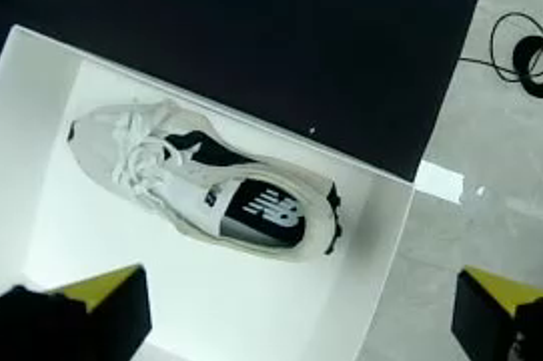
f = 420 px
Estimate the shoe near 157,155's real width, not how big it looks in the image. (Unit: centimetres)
8.9
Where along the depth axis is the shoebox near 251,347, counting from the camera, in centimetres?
44.2
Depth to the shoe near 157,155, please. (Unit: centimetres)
37.3
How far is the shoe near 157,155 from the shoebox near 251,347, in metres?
0.251
